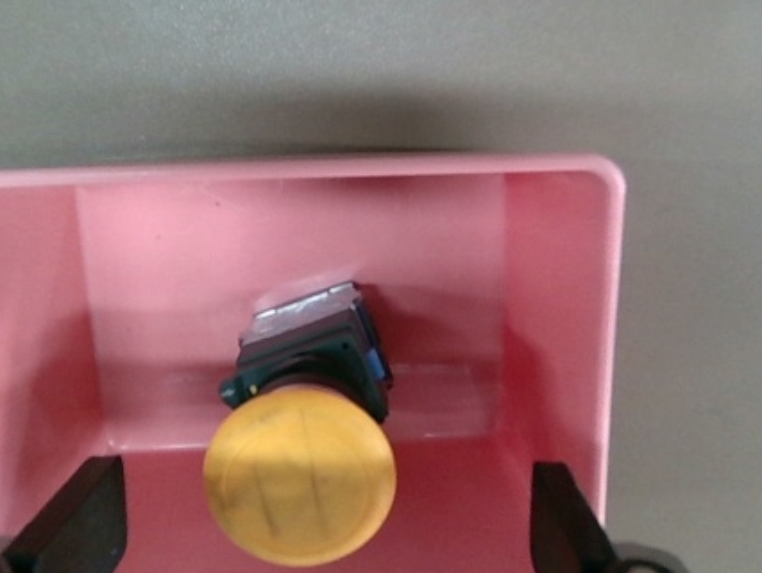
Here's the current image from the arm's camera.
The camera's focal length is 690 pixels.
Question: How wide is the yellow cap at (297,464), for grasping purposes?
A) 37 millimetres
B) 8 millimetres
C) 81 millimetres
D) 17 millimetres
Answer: A

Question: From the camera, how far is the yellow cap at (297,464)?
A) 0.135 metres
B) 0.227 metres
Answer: A

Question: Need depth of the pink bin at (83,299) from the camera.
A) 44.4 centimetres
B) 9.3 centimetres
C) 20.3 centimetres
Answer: C

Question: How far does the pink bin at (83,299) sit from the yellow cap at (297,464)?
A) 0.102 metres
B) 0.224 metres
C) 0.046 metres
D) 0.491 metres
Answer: A

